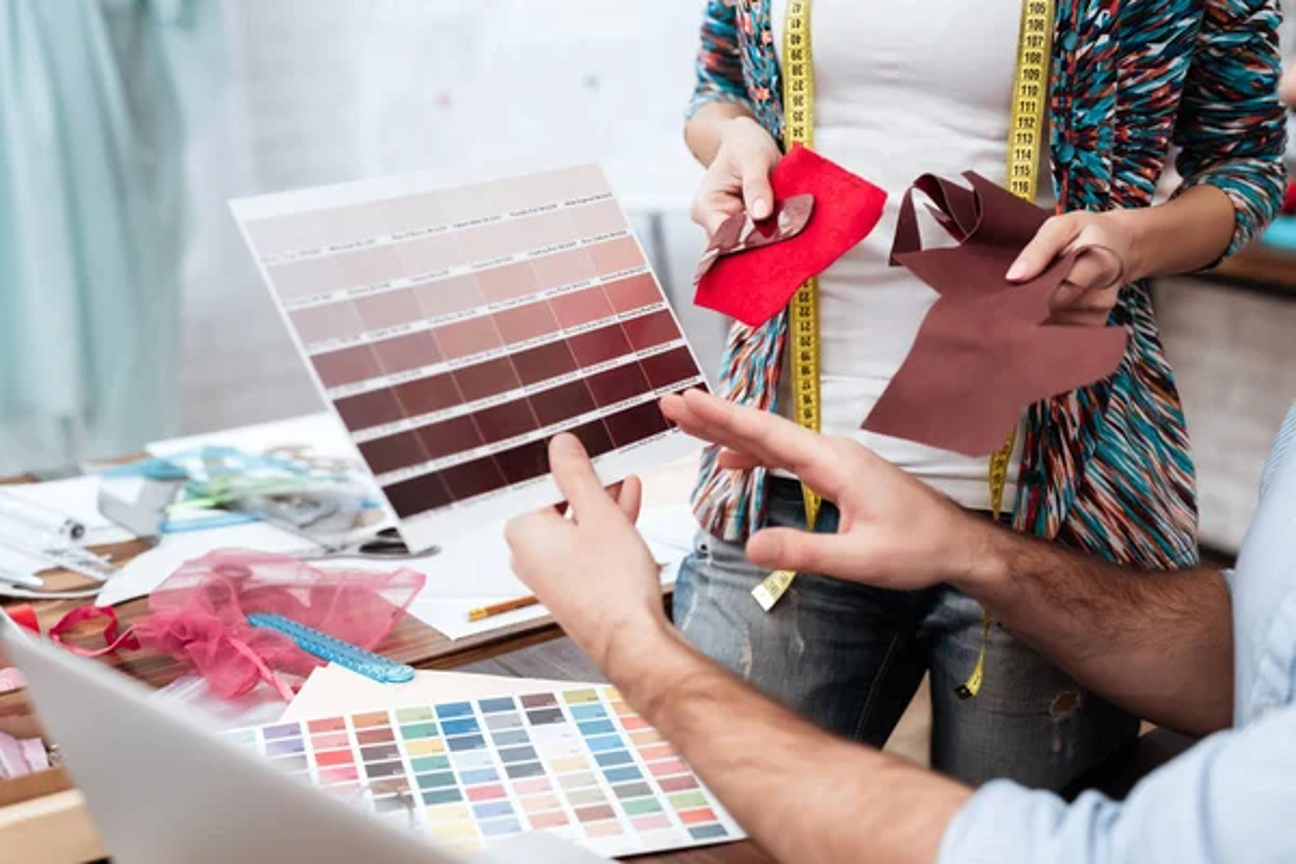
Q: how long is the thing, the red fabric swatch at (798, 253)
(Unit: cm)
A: That's around 13.0 centimeters.
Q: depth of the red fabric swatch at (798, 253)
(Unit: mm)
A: 1483 millimeters.
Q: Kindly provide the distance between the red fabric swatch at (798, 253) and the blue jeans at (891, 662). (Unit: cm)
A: Around 37.5 centimeters, point to point.
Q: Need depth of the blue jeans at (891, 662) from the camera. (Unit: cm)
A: I'd say 168.9 centimeters.
